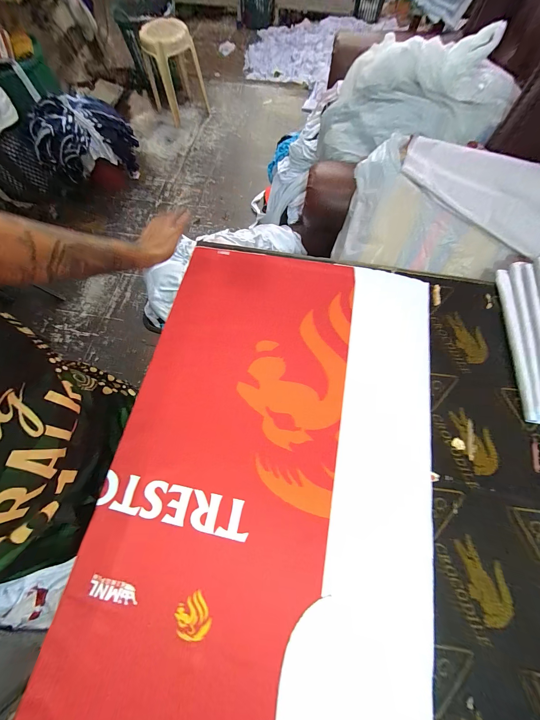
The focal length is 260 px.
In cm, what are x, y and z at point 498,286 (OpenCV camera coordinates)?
(46.8, -15.1, 52.4)

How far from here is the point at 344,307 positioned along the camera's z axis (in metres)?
0.533

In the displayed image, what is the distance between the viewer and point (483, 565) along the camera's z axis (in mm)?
381

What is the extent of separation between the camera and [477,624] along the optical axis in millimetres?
357

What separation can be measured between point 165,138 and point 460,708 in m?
2.746

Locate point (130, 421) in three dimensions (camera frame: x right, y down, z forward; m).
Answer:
(-0.244, 0.107, 0.446)

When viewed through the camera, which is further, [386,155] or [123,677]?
[386,155]

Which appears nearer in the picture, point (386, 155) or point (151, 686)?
point (151, 686)

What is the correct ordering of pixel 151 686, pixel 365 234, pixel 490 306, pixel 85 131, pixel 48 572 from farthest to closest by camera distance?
pixel 85 131 → pixel 48 572 → pixel 365 234 → pixel 490 306 → pixel 151 686

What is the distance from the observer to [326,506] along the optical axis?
1.341 ft

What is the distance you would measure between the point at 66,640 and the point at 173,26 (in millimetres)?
2666

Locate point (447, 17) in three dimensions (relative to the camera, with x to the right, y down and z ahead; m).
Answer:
(0.677, -1.311, 0.978)

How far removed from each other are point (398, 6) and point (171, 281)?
143.8 centimetres

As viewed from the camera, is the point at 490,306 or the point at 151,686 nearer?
the point at 151,686

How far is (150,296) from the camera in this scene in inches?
35.23

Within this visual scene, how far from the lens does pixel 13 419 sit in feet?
0.758

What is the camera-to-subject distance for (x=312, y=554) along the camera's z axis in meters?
0.388

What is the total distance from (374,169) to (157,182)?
1.672 m

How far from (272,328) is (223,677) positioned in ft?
1.724

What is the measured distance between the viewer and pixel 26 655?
0.798 meters

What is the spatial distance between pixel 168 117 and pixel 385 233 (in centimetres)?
226.3

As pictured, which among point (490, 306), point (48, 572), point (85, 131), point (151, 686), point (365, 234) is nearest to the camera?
point (151, 686)

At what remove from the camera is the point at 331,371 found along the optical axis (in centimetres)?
48.9
